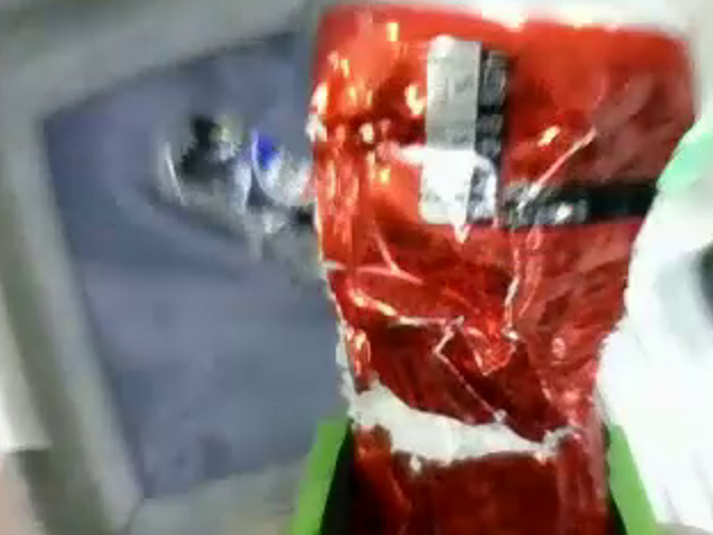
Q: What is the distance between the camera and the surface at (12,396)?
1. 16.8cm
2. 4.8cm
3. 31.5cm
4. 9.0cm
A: 3. 31.5cm
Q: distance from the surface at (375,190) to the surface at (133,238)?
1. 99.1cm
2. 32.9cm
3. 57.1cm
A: 2. 32.9cm
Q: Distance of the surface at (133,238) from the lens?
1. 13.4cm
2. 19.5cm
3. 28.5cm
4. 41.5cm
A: 4. 41.5cm
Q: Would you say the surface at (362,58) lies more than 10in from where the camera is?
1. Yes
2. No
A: 2. No
